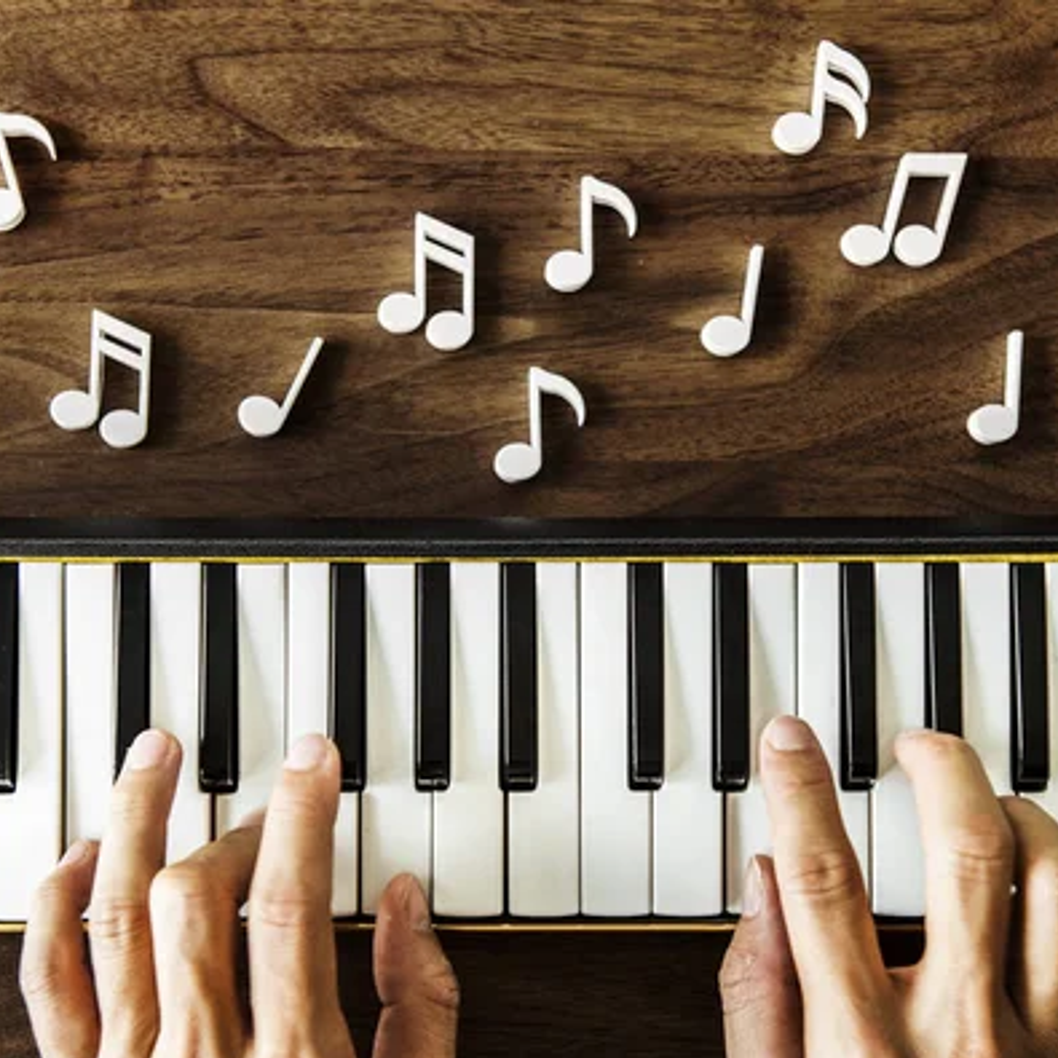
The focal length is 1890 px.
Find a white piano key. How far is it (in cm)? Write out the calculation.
Location: (609, 753)
Edges: (598, 563), (617, 917)
Apparent size = √((617 - 598)² + (917 - 563)²) = 355 px
Real size ≈ 9.0 cm
Distance from the camera = focal length × real size / apparent size = 1890 × 9.0 / 355 = 47.9 cm
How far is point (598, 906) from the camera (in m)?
0.48
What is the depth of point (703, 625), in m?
0.48
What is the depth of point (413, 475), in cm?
47.9
